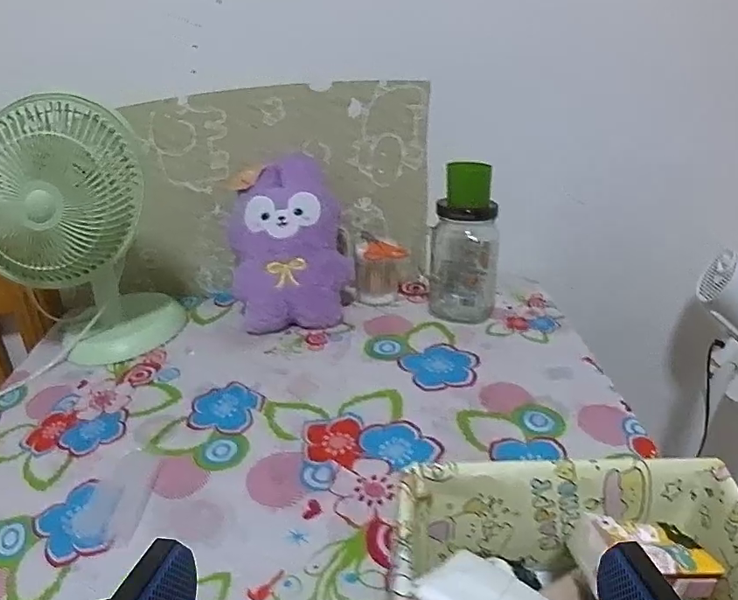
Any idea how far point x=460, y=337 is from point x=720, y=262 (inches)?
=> 16.8 in
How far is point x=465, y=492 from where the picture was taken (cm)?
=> 27.4 cm
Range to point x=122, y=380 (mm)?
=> 556 mm
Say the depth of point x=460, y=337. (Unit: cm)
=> 61.6 cm
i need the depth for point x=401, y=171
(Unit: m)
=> 0.719 m
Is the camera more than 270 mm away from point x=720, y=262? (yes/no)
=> yes
